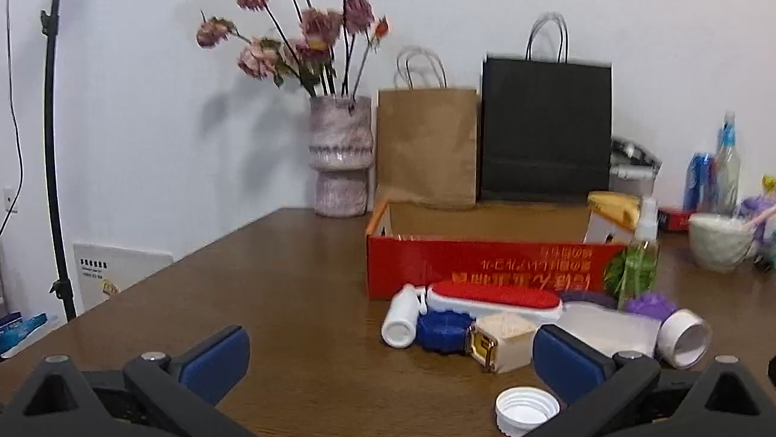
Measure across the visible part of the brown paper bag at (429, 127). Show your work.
Real size: about 20.7 cm
Edge pixels: (377, 126), (476, 128)
Size in pixels = sqrt((476 - 377)^2 + (128 - 126)^2) = 99 px
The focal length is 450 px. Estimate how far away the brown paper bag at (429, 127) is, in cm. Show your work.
Depth = focal length * real size / size in pixels = 450 * 20.7 / 99 = 94.1 cm
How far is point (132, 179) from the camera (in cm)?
107.6
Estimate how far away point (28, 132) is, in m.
1.110
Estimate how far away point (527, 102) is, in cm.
79.9
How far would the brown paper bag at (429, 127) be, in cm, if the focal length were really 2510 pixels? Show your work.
Depth = focal length * real size / size in pixels = 2510 * 20.7 / 99 = 524.8 cm
